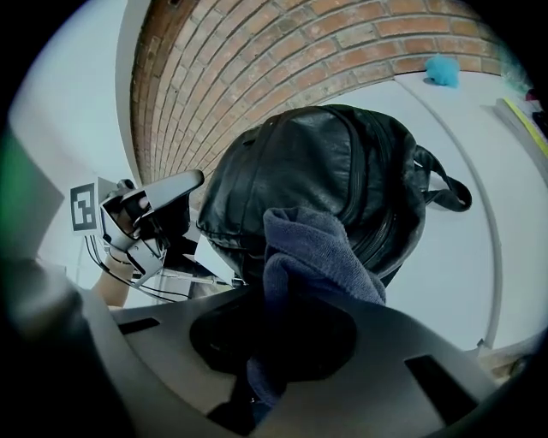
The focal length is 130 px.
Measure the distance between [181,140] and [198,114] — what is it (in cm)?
28.9

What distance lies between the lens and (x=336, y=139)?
0.141 m

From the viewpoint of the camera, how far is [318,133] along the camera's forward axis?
0.149 meters

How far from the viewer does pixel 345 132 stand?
0.138 m

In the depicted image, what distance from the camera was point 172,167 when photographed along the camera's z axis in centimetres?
93.7

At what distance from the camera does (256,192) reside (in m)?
0.152

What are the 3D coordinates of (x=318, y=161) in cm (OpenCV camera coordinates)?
(4.9, -7.0, 13.9)

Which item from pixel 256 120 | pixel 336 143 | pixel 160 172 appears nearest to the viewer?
pixel 336 143

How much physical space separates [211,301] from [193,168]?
1.162 meters

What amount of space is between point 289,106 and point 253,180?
44.9 cm

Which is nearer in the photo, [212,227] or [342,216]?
[342,216]

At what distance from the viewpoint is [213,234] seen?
195mm

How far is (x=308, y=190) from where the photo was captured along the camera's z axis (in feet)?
0.425

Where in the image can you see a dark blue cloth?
[312, 257]

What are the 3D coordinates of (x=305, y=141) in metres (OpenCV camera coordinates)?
(0.038, -0.102, 0.149)

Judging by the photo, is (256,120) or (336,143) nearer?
(336,143)

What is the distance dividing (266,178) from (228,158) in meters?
0.151

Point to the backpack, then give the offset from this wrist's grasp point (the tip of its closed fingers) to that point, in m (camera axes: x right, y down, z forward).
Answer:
(317,163), offset (0.055, -0.119, 0.032)

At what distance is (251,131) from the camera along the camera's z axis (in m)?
0.248
